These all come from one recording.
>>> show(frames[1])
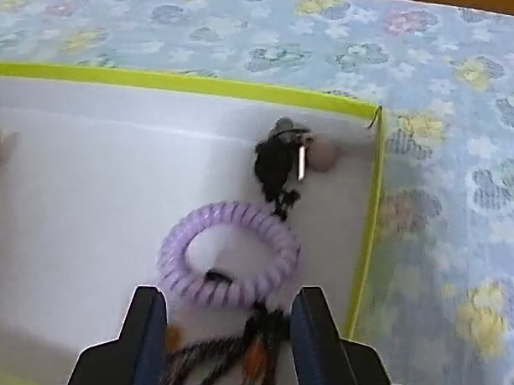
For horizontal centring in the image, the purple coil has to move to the right.
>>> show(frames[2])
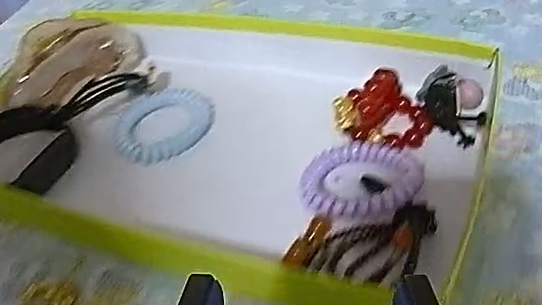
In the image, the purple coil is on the right.
